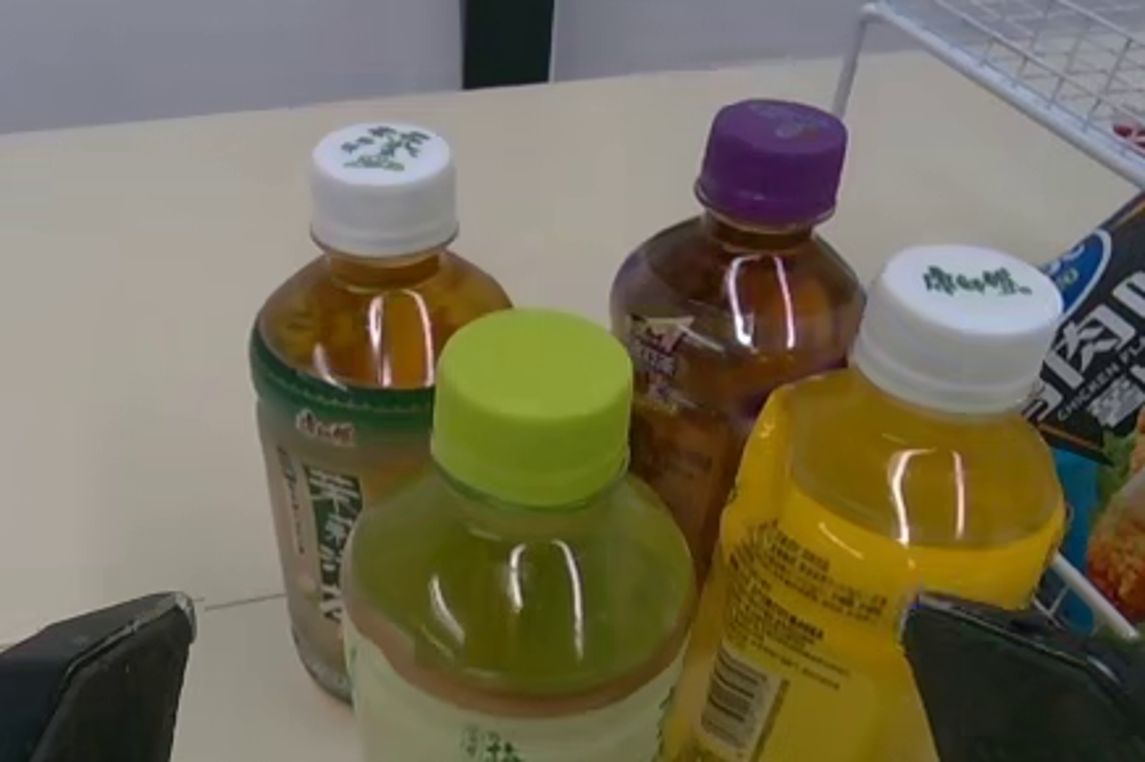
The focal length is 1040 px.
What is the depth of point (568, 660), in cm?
16.9
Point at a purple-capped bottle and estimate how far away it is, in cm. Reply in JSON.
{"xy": [734, 303], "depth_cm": 23.1}
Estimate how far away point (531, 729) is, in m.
0.174
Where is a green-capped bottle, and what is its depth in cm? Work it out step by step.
Location: (518, 584)
Opposite edges: (345, 600), (674, 682)
Apparent span = sqrt((674 - 345)^2 + (682 - 600)^2) = 339 px
Actual span: about 6.0 cm
Distance from the camera = focal length * actual span / apparent span = 1040 * 6.0 / 339 = 18.4 cm
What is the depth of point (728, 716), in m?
0.224
